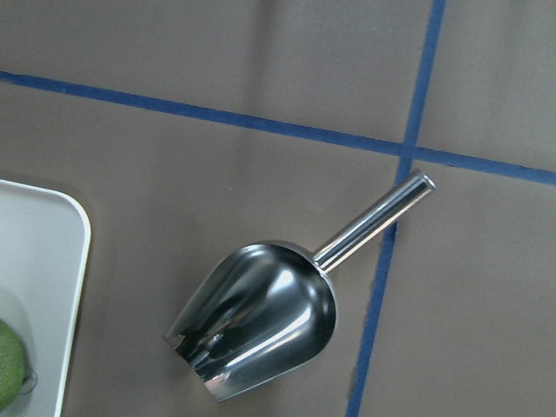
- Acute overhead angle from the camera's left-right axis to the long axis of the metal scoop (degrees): 41
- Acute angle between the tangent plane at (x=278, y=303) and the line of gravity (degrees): 80
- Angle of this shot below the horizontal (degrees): 84
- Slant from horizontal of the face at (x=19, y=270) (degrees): 1
